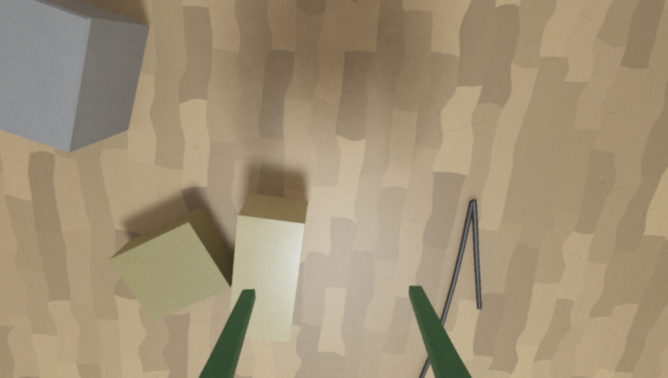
Looking at the image, how far left or right of the fingertips is the cube at (67,71)?
10.4 cm left.
How far must I push the gripper forward so the fingertips line up with the block at (269,261)?
3.9 cm.
What's the along-axis gap between the gripper tips and the cube at (67,71)?
1.8 cm.
What's the remaining forward stroke to point (439,253)?
7.2 cm.
